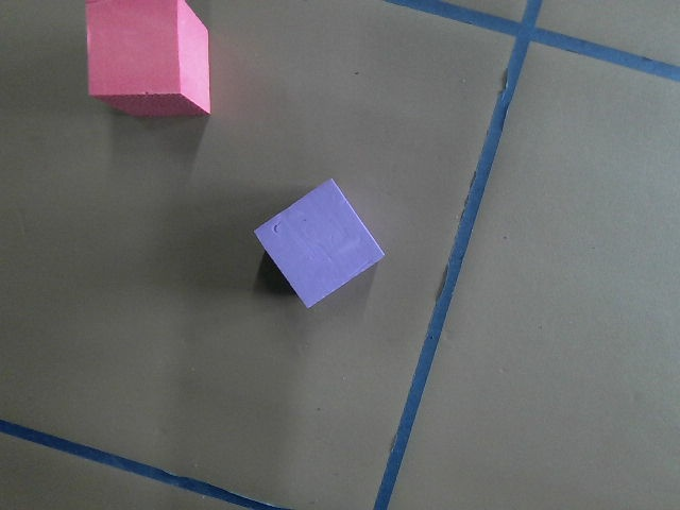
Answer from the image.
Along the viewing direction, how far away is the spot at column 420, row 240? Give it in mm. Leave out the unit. 366
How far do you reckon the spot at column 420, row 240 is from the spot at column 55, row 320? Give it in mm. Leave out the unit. 287
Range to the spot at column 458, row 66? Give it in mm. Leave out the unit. 358
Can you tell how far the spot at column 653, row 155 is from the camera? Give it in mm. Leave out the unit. 356
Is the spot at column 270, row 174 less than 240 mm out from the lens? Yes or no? No.
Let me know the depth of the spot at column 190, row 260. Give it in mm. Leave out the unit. 374
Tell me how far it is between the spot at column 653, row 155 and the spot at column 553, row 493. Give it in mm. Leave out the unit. 262
